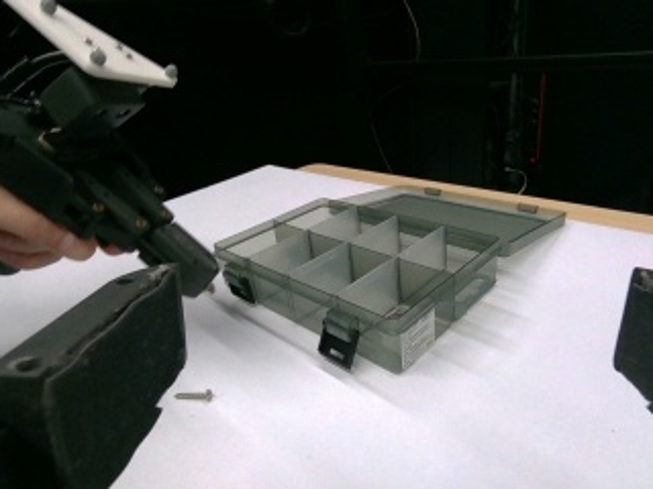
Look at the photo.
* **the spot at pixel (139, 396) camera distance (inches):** 3.1
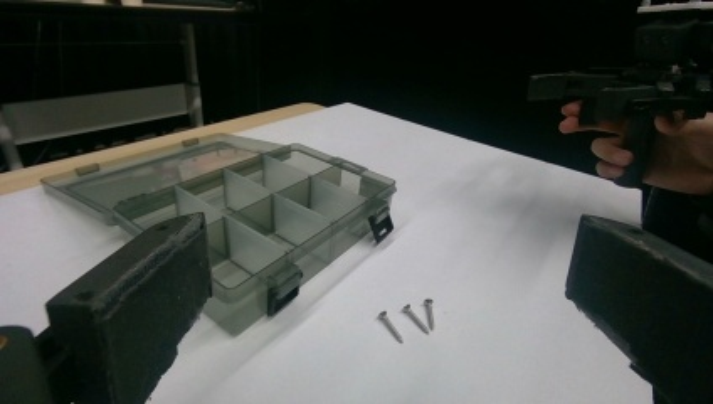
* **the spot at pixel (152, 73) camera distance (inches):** 73.8
